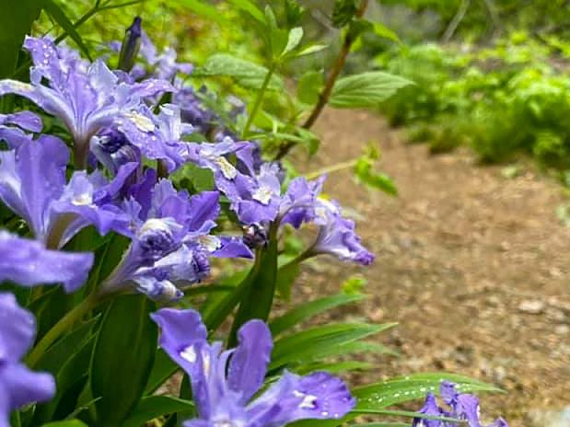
Input: Compute the depth of the purple iris flower at column 242, row 385 in camera coordinates. (in millimetres) Number only.
Output: 339
Input: Let me check the distance from the purple iris flower at column 242, row 385 to the broad green leaf at column 122, row 363. (in millimetres) Number only.
Output: 80
